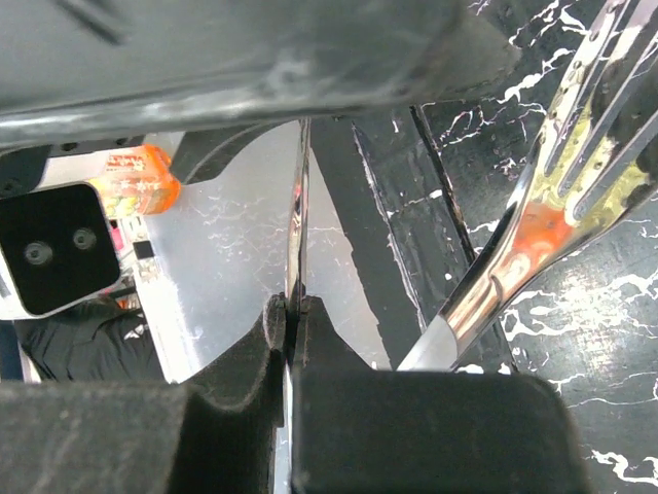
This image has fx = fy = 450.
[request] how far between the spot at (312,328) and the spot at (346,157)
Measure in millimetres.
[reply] 373 mm
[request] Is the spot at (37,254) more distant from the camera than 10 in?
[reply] No
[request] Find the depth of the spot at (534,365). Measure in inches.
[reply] 15.0 in
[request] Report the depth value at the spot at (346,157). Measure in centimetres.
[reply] 46.3 cm
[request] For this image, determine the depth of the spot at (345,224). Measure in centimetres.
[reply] 47.8 cm
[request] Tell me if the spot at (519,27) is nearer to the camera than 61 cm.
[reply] Yes
